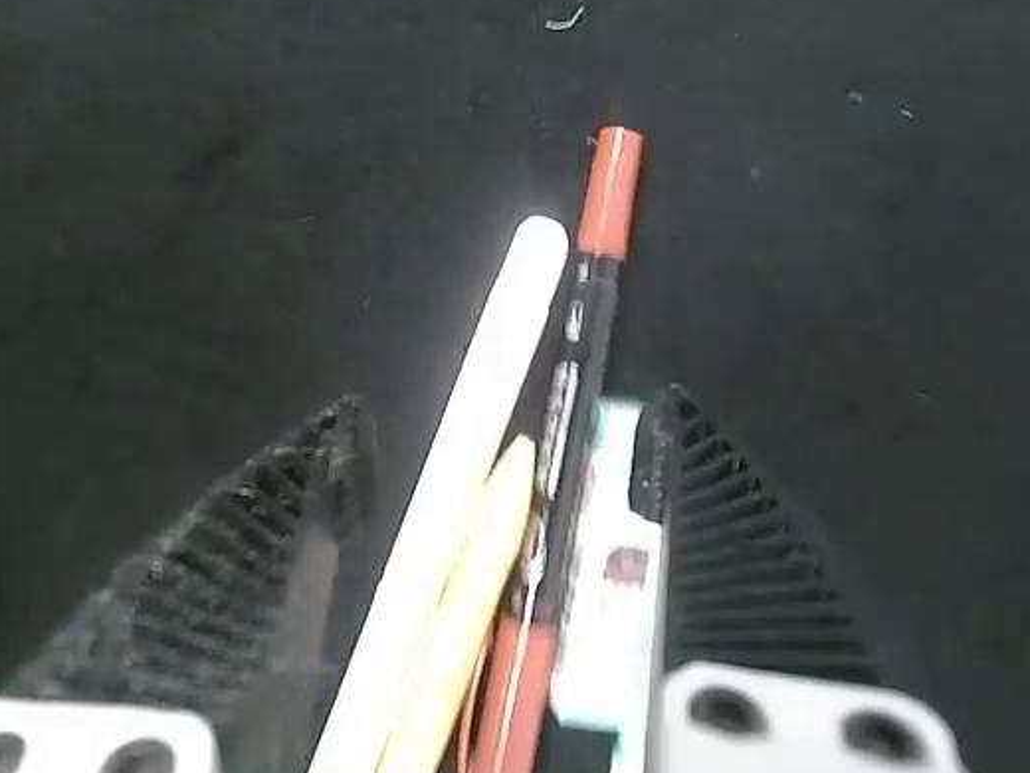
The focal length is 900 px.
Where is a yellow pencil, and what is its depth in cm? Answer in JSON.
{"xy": [466, 607], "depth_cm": 17.8}
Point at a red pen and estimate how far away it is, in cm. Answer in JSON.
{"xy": [603, 209], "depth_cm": 18.5}
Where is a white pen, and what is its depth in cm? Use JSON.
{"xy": [478, 379], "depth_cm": 18.2}
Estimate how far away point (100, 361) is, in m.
0.185
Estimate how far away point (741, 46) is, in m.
0.193
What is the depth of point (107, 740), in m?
0.074
